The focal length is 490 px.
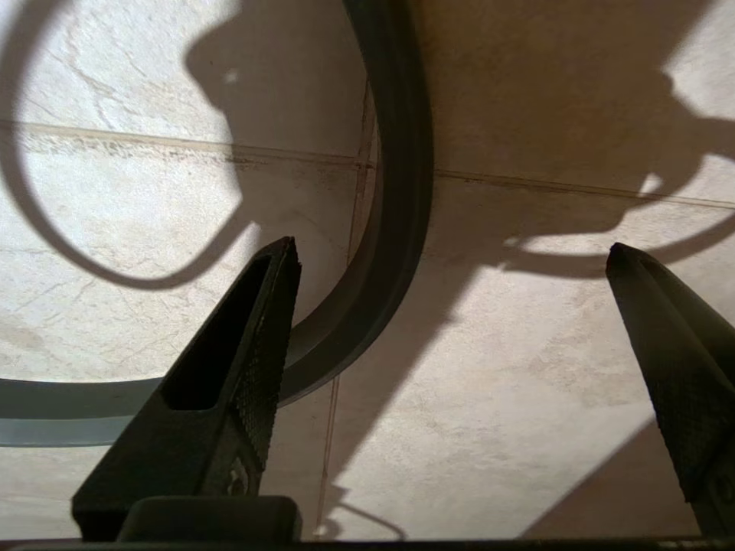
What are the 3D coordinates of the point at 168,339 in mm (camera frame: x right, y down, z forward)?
(-73, 24, 192)

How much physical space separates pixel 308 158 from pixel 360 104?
21 millimetres

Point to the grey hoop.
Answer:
[393, 229]

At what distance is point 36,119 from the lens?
0.405 feet

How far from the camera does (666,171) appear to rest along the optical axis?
13.3 cm

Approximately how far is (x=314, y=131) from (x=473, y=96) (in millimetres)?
40

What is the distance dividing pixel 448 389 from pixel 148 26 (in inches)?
6.66

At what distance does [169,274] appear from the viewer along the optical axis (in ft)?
0.54

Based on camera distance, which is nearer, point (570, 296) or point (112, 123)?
point (112, 123)

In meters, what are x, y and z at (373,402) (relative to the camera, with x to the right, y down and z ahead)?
(0.003, 0.057, 0.222)

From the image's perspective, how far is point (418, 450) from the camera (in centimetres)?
25.7

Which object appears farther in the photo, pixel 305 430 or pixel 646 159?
pixel 305 430

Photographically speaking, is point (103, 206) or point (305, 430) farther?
point (305, 430)

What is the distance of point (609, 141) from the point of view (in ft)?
0.41

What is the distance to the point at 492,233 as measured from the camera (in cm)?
15.1

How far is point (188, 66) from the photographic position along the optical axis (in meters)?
0.11

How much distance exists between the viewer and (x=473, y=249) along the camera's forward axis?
6.13 inches

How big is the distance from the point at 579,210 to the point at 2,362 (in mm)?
215
